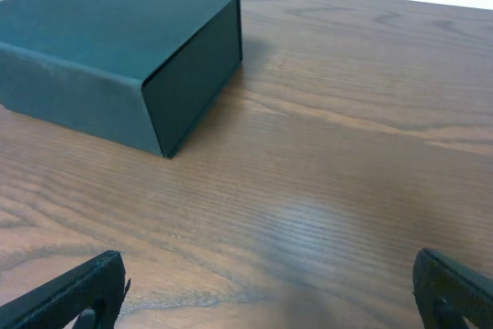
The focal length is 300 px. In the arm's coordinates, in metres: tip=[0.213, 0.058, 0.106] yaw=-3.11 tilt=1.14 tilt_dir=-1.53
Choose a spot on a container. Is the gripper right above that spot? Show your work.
Container: at (111, 69)
Where the gripper would land: below the image
Error right in the image ~ -0.114 m
Error up in the image ~ 0.159 m
Image right, in the arm's axes = (cos(yaw), sin(yaw)) = (cos(-3.11), sin(-3.11)) = (-1.000, -0.032)
Image up, in the arm's axes = (-sin(yaw), cos(yaw)) = (0.032, -1.000)
Move = error right * image right + error up * image up = -0.114 * (-1.000, -0.032) + 0.159 * (0.032, -1.000) = (0.119, -0.155) m
Goal = tip + move = (0.213, 0.058) + (0.119, -0.155) = (0.332, -0.097) m
Length of the move = sqrt(0.119**2 + (-0.155)**2) = 0.195 m
Lined up (within 0.02 m)? 0.195 >= 0.02, so no
